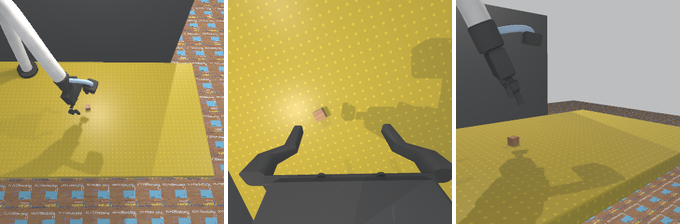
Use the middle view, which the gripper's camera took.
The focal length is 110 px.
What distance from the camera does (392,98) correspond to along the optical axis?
22.7 centimetres

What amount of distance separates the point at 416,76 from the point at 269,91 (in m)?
0.28

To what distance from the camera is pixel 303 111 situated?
224mm

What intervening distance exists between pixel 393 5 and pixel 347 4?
0.08 m

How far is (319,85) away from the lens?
21.8 centimetres

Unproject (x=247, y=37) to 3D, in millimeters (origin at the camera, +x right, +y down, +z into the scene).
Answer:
(-174, -140, 200)

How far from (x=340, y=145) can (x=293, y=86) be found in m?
0.15

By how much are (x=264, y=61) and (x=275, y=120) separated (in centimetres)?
11.6

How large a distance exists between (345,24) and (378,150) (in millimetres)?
250

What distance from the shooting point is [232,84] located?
0.21m

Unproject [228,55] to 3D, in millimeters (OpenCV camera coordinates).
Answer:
(-216, -110, 203)

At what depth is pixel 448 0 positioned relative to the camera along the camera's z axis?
20.6 centimetres

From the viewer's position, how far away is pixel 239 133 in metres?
0.23

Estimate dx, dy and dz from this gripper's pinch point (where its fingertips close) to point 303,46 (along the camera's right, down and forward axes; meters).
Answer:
(-0.071, -0.141, 0.088)

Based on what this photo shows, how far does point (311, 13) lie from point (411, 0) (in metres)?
0.17

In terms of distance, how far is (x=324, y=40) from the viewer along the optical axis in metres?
0.21

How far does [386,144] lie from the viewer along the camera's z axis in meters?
0.24

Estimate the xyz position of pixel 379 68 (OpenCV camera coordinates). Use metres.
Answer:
(0.072, -0.082, 0.217)

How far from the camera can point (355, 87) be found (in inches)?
8.70
